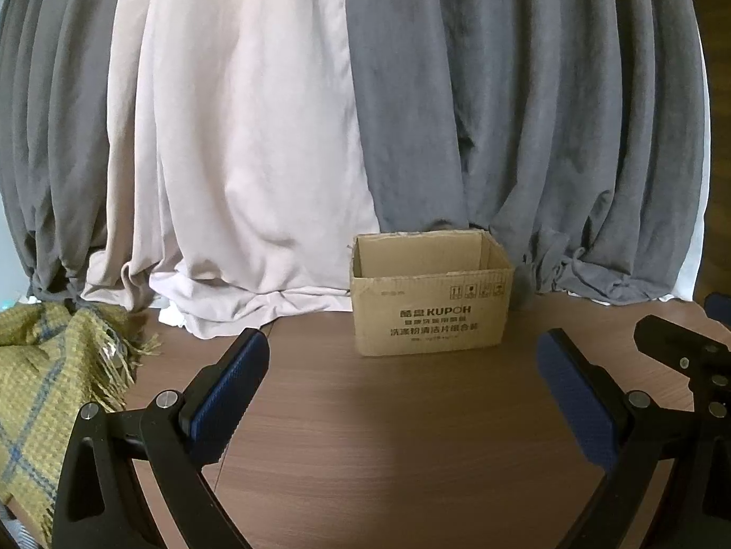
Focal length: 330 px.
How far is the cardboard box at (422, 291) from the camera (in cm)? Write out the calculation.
Actual size ≈ 22.7 cm
Edge pixels: (351, 296), (511, 287)
Size in pixels = sqrt((511 - 351)^2 + (296 - 287)^2) = 160 px
Depth = focal length * actual size / size in pixels = 330 * 22.7 / 160 = 46.8 cm
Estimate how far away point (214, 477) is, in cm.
26.1
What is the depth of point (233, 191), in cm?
49.7
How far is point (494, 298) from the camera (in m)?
0.456
